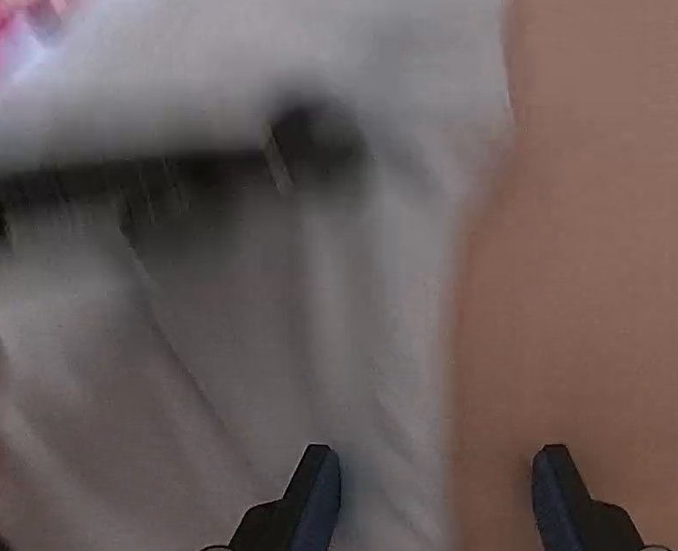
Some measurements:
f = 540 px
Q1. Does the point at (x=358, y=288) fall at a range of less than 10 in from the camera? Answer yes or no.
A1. Yes

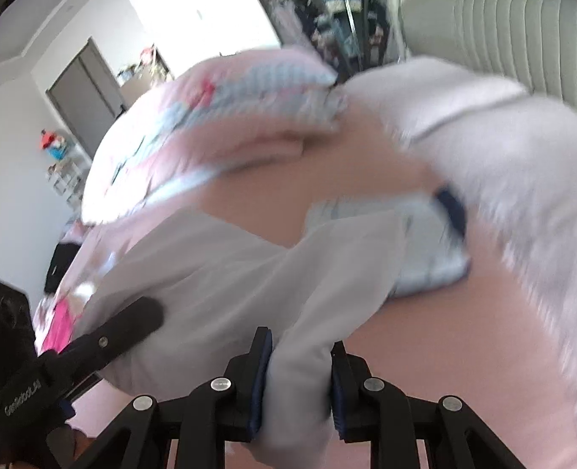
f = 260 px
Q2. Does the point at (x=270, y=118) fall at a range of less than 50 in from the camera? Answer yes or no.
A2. Yes

